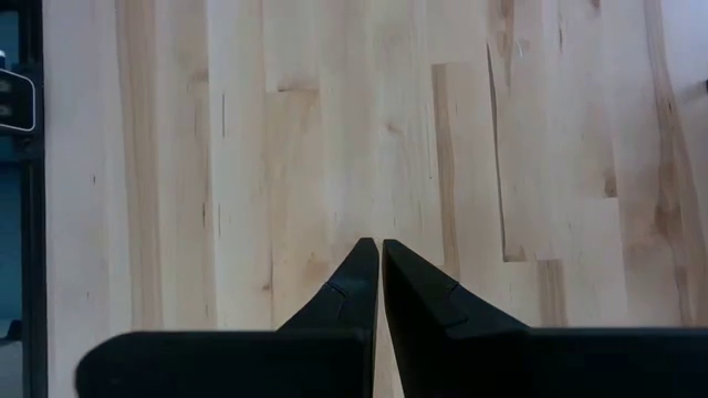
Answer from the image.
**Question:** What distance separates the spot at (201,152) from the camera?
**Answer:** 28.3 cm.

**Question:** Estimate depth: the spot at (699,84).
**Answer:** 26.3 cm.

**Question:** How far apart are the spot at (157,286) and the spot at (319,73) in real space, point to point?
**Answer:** 21.1 cm.

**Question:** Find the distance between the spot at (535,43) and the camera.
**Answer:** 27.2 cm.

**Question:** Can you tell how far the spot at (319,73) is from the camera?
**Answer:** 28.1 cm.

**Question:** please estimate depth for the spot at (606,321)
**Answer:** 26.0 cm.

